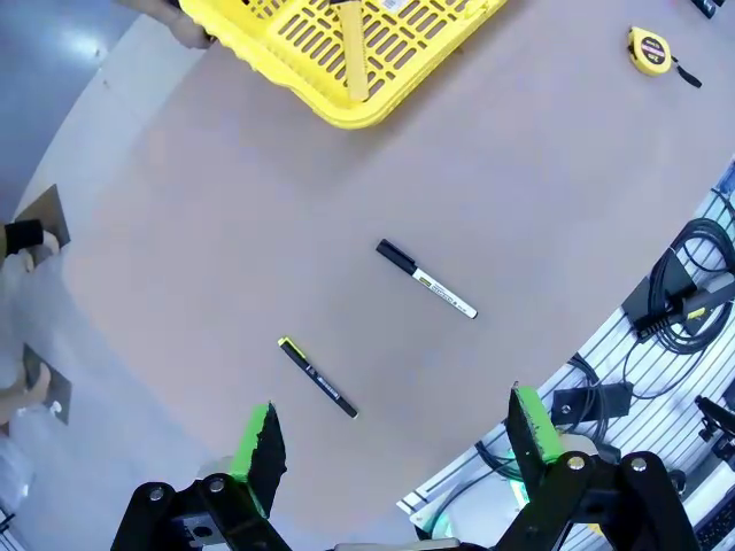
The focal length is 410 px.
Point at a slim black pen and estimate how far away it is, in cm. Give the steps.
Position in the image: (319, 378)
Edges: (281, 339), (356, 414)
Size in pixels = sqrt((356 - 281)**2 + (414 - 339)**2) = 106 px
True size ~ 13.4 cm
Distance = focal length * true size / size in pixels = 410 * 13.4 / 106 = 51.8 cm
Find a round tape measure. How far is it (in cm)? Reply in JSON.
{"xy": [651, 51], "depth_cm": 37.7}
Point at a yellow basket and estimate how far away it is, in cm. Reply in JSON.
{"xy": [403, 46], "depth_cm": 42.2}
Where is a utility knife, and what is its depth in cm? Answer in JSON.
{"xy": [353, 57], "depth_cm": 41.7}
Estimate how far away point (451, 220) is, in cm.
46.0
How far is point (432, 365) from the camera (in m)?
0.491
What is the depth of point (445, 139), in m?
0.443
